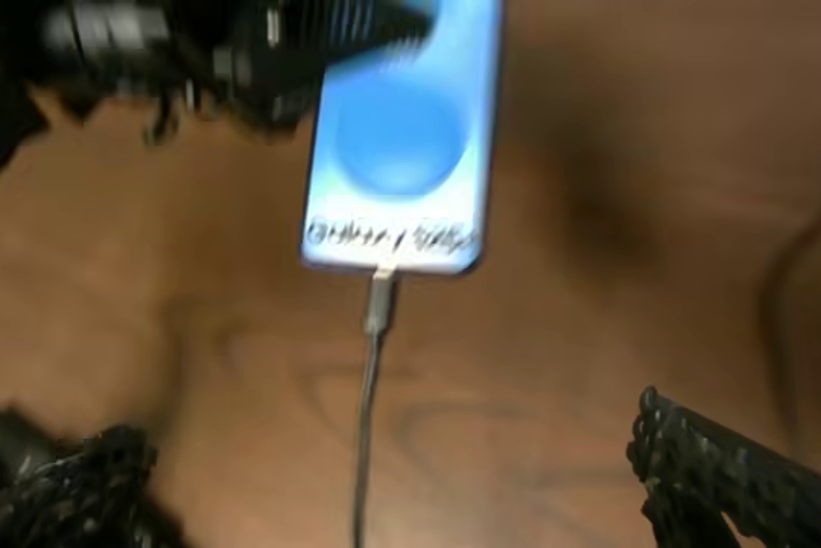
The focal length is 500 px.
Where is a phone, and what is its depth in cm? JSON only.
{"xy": [403, 124], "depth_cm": 20.6}
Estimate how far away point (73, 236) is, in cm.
64.7
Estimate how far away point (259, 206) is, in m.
0.540
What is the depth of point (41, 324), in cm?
59.8
